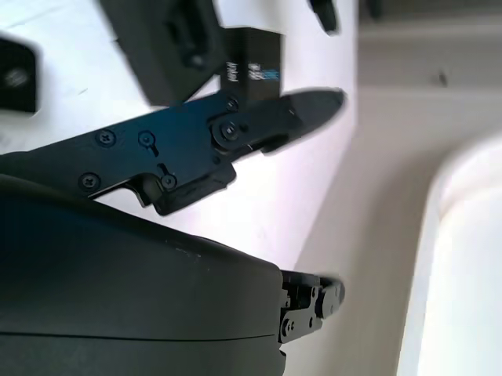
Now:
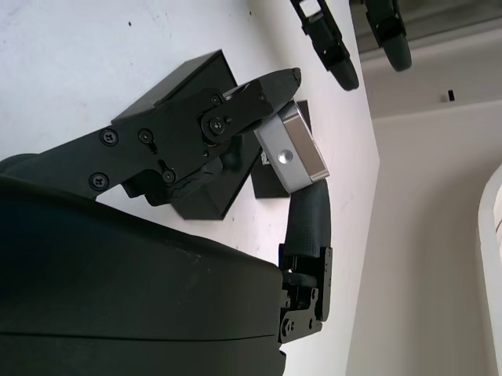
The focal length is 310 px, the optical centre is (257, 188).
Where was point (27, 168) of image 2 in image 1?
on the gripper
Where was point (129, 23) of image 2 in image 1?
out of view
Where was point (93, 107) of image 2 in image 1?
out of view
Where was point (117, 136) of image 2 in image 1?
on the gripper
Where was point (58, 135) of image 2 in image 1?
out of view
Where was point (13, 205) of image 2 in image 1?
on the gripper
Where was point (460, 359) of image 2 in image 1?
[367, 291]
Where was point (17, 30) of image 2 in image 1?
out of view
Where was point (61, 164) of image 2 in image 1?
on the gripper
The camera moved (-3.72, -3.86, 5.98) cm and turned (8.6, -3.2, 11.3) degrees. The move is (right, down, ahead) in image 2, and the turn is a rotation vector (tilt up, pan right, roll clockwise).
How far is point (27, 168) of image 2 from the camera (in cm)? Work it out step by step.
In image 1: it moves with the camera, so can't triangulate
Estimated depth ≈ 6.0 cm
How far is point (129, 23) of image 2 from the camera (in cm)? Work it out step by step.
In image 1: out of view, so can't triangulate
Estimated depth ≈ 19.1 cm
